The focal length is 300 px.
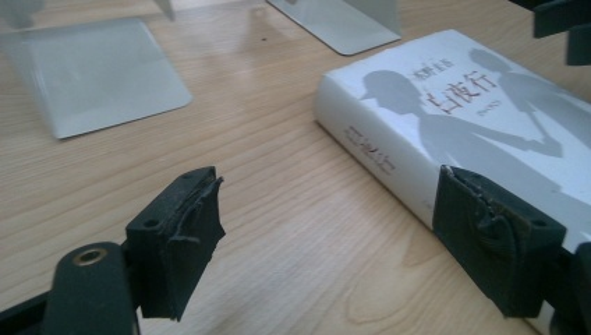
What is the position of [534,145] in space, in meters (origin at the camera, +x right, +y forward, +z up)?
(0.136, 0.170, 0.012)

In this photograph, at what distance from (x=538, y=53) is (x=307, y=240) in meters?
0.378

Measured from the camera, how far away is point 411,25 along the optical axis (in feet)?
1.131

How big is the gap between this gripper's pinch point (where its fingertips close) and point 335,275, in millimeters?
61

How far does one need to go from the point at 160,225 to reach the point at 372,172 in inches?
5.73

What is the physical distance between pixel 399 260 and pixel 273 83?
16.0 cm

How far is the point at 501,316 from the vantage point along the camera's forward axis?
0.492 ft

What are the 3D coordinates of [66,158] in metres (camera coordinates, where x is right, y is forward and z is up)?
(-0.132, 0.172, 0.005)

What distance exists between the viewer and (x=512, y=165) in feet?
0.519

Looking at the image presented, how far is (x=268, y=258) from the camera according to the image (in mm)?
153

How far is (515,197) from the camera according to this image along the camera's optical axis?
74mm

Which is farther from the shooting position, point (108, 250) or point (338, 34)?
point (338, 34)

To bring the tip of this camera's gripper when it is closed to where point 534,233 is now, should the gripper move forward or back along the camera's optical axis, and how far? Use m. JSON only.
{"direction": "back", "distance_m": 0.051}

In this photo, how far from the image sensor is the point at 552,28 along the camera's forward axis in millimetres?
242

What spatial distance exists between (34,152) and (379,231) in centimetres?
20.2

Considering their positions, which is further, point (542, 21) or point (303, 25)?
point (303, 25)

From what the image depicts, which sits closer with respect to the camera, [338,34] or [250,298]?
[250,298]

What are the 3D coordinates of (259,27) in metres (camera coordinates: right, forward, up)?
(-0.035, 0.294, 0.137)

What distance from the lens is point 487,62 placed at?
225mm

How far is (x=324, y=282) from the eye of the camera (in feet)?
0.489

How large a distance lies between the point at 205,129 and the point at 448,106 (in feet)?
0.507

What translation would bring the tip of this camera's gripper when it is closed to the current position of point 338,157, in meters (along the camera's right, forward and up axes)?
(0.018, 0.088, 0.015)

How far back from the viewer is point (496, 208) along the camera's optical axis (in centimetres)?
7.2

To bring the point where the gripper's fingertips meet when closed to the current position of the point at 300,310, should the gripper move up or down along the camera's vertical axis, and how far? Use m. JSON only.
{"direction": "down", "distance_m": 0.059}

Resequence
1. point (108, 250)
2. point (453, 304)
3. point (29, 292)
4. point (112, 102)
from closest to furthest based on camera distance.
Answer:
1. point (108, 250)
2. point (29, 292)
3. point (453, 304)
4. point (112, 102)

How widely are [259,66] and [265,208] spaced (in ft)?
0.450

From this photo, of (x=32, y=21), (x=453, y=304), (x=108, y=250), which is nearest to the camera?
(x=108, y=250)
